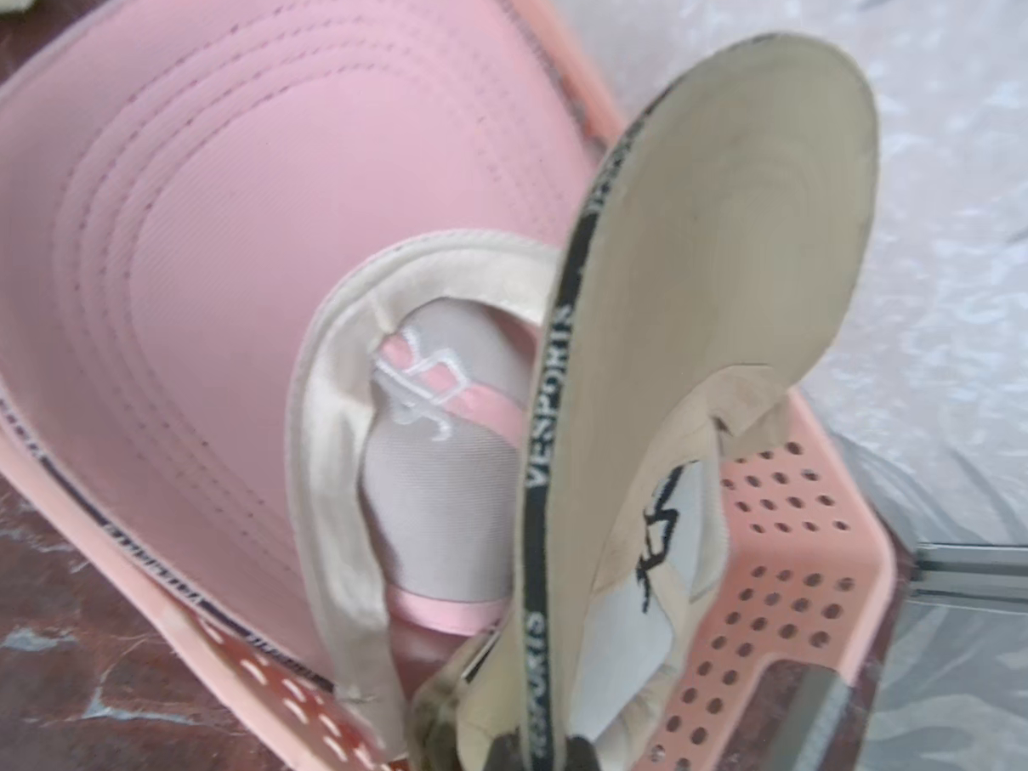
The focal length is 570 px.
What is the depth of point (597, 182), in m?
0.082
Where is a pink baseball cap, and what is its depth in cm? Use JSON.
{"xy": [269, 184], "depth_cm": 15.3}
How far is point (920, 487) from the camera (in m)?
0.424
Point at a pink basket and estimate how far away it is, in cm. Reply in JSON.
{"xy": [803, 603], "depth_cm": 27.7}
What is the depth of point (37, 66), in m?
0.118
